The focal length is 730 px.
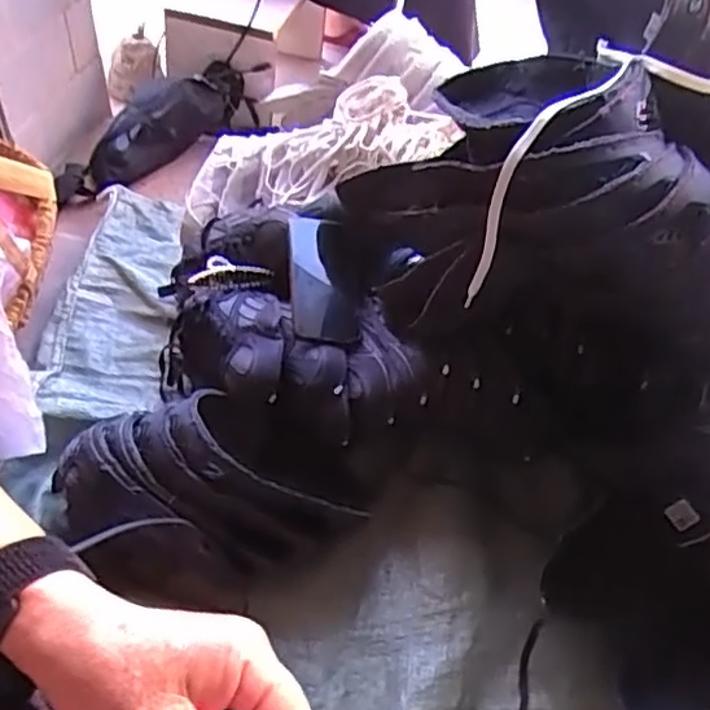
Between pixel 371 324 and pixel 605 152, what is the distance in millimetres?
348

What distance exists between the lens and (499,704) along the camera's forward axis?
0.739m

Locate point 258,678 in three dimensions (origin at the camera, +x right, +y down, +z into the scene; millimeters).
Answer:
(-40, 134, 300)

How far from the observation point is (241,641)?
307 mm

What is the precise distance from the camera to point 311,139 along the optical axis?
3.575 ft

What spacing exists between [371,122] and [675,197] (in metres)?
0.580

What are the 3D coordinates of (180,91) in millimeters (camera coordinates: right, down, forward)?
(-307, -465, 1282)

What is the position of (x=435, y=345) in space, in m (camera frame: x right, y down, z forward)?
(0.090, -0.011, 0.805)

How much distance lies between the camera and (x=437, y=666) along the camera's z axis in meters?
0.746

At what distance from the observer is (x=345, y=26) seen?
161.7cm

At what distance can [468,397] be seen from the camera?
0.797 meters

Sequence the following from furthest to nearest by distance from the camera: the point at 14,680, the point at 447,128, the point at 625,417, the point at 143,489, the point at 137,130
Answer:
the point at 137,130, the point at 447,128, the point at 625,417, the point at 143,489, the point at 14,680

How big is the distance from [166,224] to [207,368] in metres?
0.398

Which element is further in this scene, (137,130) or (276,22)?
(276,22)

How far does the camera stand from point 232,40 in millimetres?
1263

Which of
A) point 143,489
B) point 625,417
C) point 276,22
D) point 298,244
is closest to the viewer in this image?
point 143,489

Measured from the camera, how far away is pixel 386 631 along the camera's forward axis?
0.778 metres

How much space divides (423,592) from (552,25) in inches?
25.11

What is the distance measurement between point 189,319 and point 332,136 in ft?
1.287

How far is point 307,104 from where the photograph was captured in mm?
1289

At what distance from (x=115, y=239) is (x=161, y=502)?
21.57 inches

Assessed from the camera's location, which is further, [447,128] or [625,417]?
[447,128]

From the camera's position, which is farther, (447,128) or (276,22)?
(276,22)
